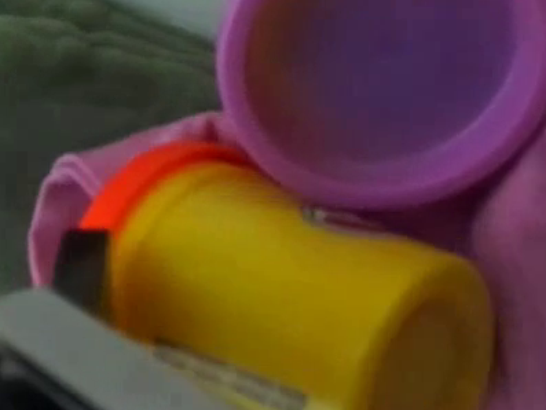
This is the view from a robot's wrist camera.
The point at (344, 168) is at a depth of one hundred fifty-three millimetres.
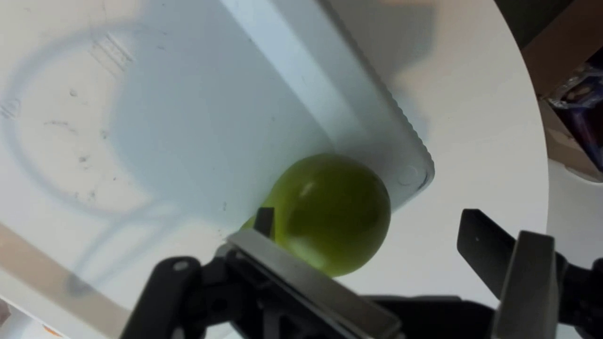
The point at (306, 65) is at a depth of one hundred eighty-seven millimetres.
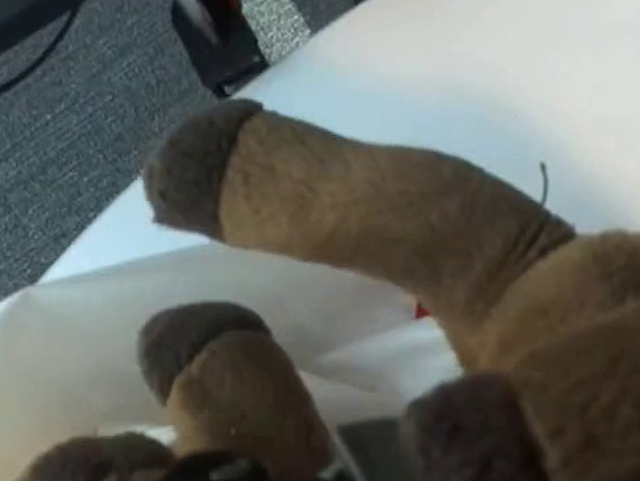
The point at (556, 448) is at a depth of ninety-eight millimetres.
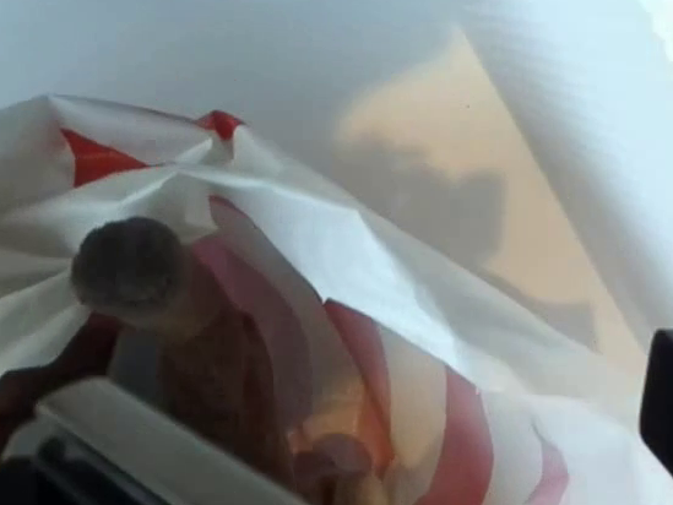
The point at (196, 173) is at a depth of two hundred fifty-eight millimetres.
